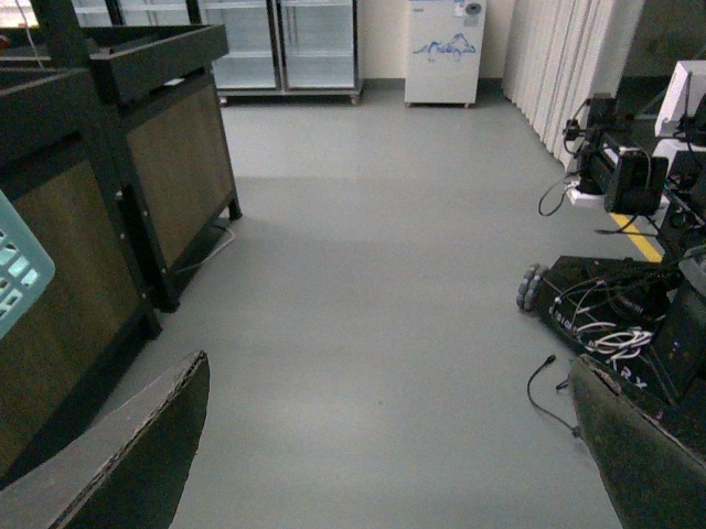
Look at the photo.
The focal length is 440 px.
**Question:** For my depth test, please say which of the spot at (76, 196) and the basket at (17, 277) is the farther object.
**Answer:** the spot at (76, 196)

**Question:** Between the spot at (138, 276) and the spot at (599, 428), which is further from where the shot was taken?
**Answer:** the spot at (138, 276)

**Question:** Less than 8 inches from the camera: is that where the spot at (609, 488) is?
**Answer:** yep

**Question:** What's the as-the-crow-flies distance from the basket at (17, 277) to the spot at (76, 196)?
**Answer:** about 24.8 inches

**Question:** Let me know the depth of the spot at (664, 430).
**Answer:** about 2.9 inches

**Question:** What's the camera's distance to the spot at (680, 443)?
**Answer:** about 2.8 inches

**Question:** What's the range from the camera to the spot at (645, 482)?
**Answer:** about 3.0 inches

